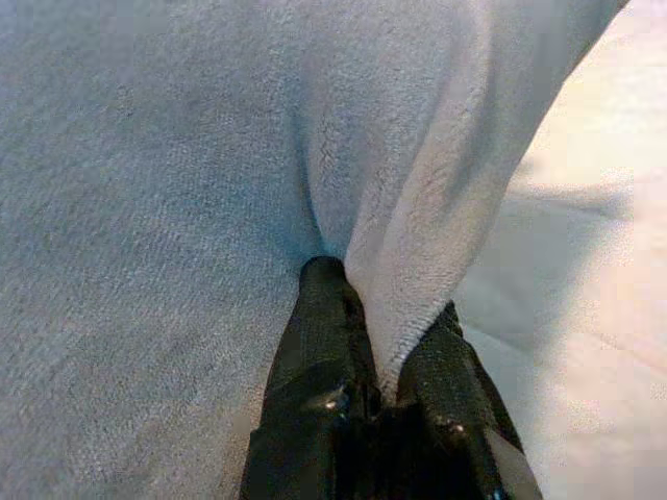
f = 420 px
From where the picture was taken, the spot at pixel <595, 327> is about 24.9 centimetres away.
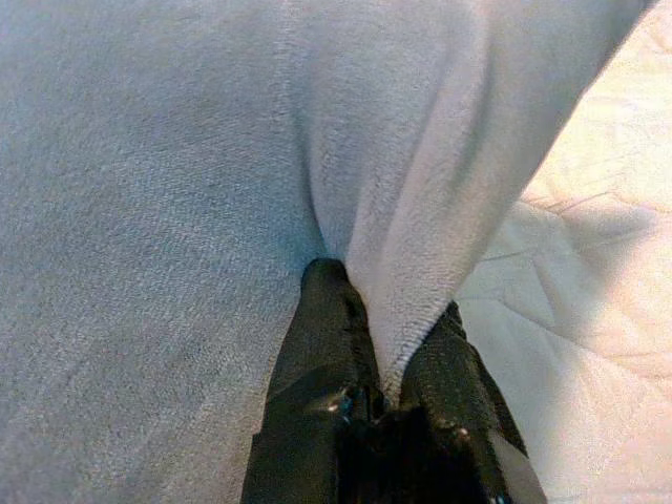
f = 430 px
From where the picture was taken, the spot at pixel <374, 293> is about 6.9 centimetres away.
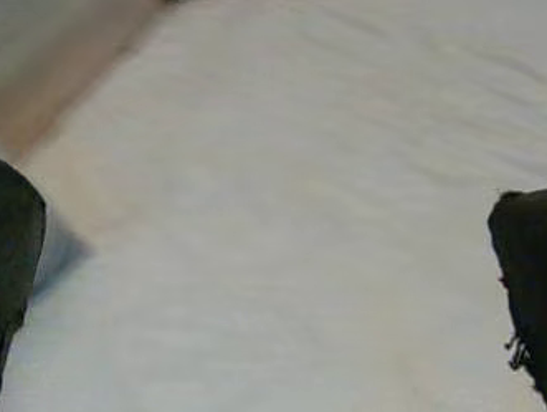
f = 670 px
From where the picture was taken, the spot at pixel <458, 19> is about 86.5 centimetres away.
